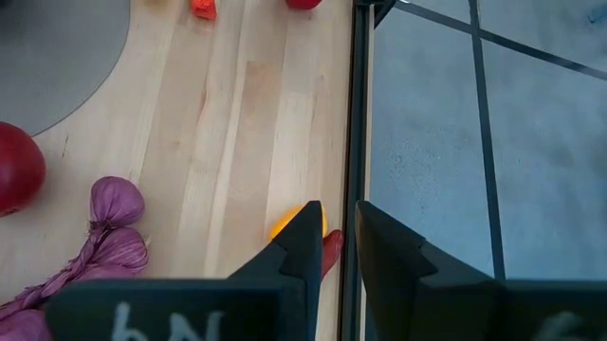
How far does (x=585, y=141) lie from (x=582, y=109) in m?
0.248

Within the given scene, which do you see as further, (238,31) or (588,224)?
(588,224)

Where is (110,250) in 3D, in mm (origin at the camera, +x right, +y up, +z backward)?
(-168, -70, -261)

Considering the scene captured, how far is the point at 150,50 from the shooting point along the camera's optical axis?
1.176 feet

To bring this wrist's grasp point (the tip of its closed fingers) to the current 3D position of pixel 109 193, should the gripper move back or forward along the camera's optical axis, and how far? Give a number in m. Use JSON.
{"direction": "forward", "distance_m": 0.161}

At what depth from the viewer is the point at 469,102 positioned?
5.618 feet

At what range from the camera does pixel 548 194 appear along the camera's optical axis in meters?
1.752

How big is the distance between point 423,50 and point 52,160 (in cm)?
178.8

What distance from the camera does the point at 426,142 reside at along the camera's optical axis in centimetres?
154.1

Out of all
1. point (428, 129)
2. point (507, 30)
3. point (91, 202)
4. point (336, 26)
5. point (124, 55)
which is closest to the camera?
point (91, 202)

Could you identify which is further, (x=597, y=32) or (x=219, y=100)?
(x=597, y=32)

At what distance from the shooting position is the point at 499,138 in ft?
5.664

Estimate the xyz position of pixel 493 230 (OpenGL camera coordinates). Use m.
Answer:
(0.980, -0.317, -1.556)

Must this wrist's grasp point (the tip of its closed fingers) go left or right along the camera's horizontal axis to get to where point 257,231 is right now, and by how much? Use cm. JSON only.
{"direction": "left", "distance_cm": 6.4}

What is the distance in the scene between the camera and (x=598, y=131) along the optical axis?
2040 millimetres

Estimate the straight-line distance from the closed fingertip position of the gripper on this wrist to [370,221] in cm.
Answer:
2.2

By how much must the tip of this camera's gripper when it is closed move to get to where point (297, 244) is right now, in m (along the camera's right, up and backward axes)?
(-0.012, 0.000, 0.036)

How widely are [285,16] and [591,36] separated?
3.018 meters

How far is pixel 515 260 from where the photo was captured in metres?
1.560

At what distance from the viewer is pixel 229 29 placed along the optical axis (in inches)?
15.68

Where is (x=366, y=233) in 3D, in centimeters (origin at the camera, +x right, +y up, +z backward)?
(1.8, -1.9, -8.8)

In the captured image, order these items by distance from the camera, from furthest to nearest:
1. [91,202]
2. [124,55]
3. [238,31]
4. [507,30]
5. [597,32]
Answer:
[597,32], [507,30], [238,31], [124,55], [91,202]

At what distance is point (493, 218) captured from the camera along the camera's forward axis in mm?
1576

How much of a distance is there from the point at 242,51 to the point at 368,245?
1.218 feet

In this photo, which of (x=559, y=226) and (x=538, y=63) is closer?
(x=559, y=226)

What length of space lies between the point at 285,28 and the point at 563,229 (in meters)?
2.068

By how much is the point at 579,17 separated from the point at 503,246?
2.055 metres
